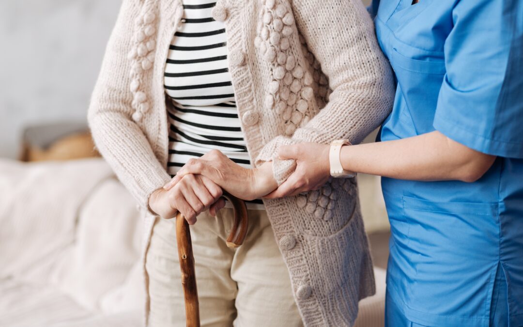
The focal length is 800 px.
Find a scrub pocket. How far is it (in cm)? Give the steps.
Pixel: (451, 259)
Endpoints: (451, 202), (452, 319)
Size in pixels = sqrt((452 - 451)^2 + (319 - 202)^2) = 117 px
Physical size: about 16.9 cm
Depth = focal length * physical size / size in pixels = 800 * 16.9 / 117 = 115.6 cm
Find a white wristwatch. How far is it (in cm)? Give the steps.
Pixel: (336, 161)
Endpoints: (335, 139), (341, 178)
Size in pixels = sqrt((341 - 335)^2 + (178 - 139)^2) = 39 px
Physical size: about 5.9 cm
Depth = focal length * physical size / size in pixels = 800 * 5.9 / 39 = 121.0 cm
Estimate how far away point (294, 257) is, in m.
1.275
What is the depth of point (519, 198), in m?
1.122
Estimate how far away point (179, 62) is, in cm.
128.7
